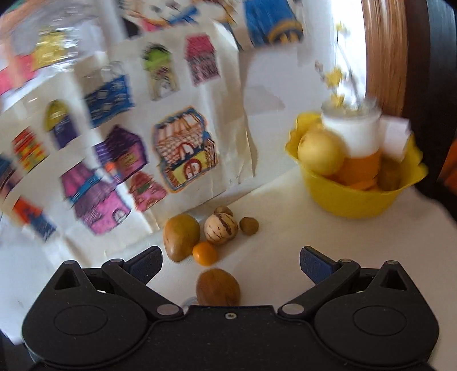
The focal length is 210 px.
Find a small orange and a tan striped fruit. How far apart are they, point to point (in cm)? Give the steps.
Small orange: at (205, 254), depth ≈ 27.9 cm
Tan striped fruit: at (221, 227), depth ≈ 28.6 cm
Gap across the image ≈ 4.2 cm
Depth gap = 28.6 − 27.9 = 0.7 cm
Total distance = √(gap across the image² + depth gap²) = √(4.2² + 0.7²) = 4.3 cm
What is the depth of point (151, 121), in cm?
22.4
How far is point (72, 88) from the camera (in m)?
0.151
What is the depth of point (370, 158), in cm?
22.7
